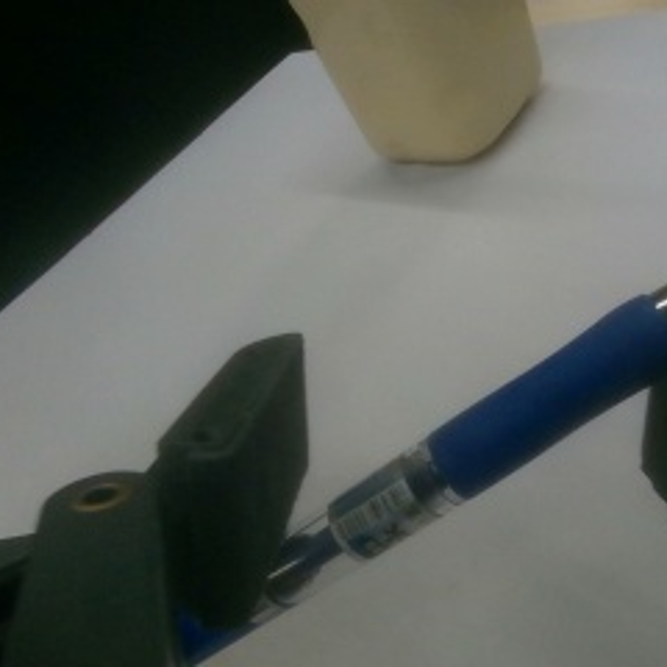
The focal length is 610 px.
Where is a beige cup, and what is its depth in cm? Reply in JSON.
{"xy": [432, 62], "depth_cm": 26.4}
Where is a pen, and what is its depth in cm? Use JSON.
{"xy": [637, 343], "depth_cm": 7.8}
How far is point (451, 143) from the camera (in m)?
0.295
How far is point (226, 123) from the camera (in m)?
0.508
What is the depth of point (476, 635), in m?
0.158
